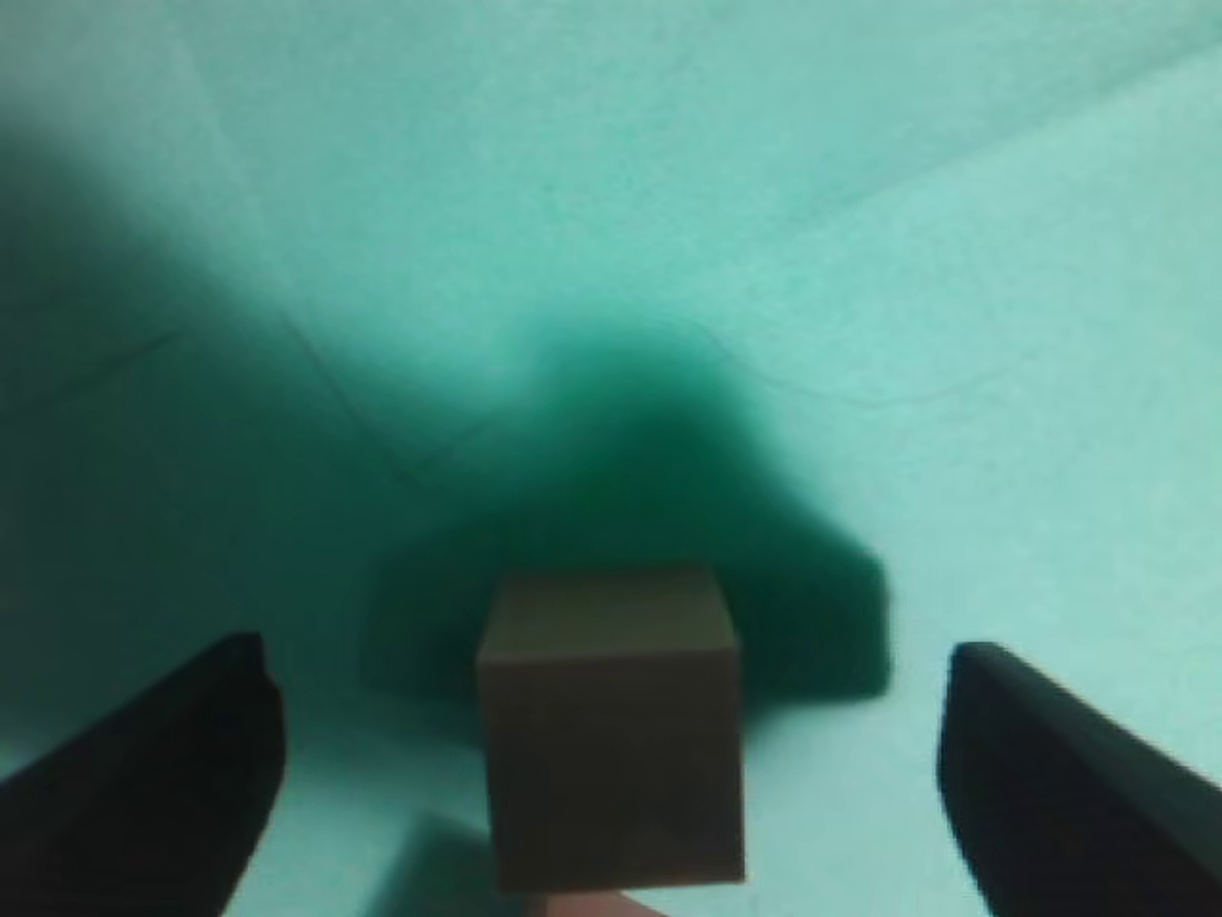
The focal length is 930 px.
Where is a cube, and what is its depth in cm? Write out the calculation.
Location: (608, 669)
Endpoints: (485, 737), (739, 722)
Apparent size = √((739 - 485)² + (737 - 722)²) = 254 px
Physical size ≈ 2.9 cm
Depth = focal length × physical size / apparent size = 930 × 2.9 / 254 = 10.6 cm
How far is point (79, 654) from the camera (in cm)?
13.7
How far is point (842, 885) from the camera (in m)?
0.144
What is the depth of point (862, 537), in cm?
13.4
